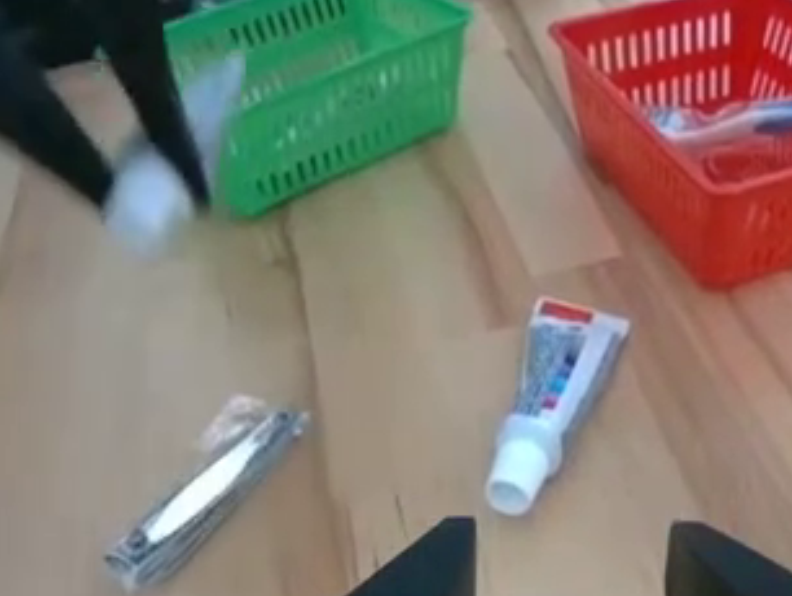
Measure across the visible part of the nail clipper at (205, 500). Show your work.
Real size: about 8.0 cm
Edge pixels: (120, 581), (299, 412)
Size in pixels = sqrt((299 - 120)^2 + (581 - 412)^2) = 246 px
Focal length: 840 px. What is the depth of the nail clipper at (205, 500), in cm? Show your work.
Distance = focal length * real size / size in pixels = 840 * 8.0 / 246 = 27.3 cm
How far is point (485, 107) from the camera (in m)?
0.448
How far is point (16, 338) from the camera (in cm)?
34.9
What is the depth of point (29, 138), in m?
0.234
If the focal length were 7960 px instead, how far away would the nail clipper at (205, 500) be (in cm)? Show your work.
Distance = focal length * real size / size in pixels = 7960 * 8.0 / 246 = 258.9 cm
